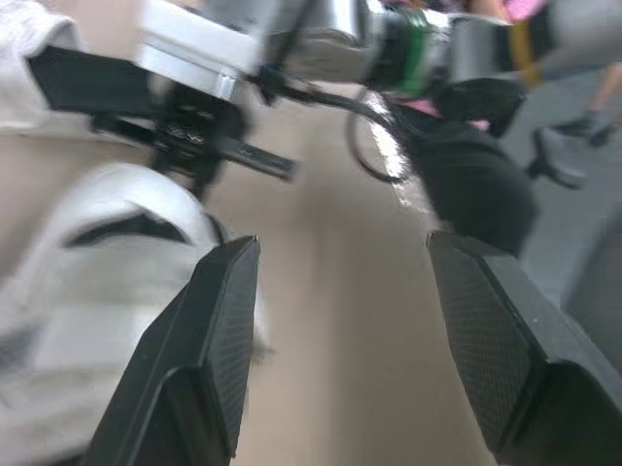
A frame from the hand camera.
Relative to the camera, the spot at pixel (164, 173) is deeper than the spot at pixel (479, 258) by 14 cm.
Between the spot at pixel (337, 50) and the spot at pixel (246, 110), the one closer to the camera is the spot at pixel (246, 110).
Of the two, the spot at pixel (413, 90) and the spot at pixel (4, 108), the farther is the spot at pixel (413, 90).
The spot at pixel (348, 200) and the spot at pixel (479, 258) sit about 24 cm from each other.
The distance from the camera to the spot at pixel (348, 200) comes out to 31 cm.
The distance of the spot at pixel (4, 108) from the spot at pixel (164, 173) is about 13 cm.
